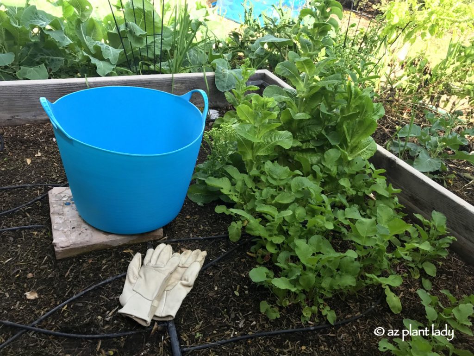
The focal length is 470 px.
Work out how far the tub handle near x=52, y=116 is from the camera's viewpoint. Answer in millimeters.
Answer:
1099 mm
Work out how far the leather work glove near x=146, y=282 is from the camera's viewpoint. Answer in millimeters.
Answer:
1203 mm
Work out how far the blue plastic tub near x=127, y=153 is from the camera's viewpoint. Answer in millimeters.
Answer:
1172 mm
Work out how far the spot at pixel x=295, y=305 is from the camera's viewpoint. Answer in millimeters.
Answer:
1227 mm
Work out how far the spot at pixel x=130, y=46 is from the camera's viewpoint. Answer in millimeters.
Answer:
1774 mm
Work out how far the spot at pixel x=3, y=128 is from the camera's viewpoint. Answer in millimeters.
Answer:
1615 mm
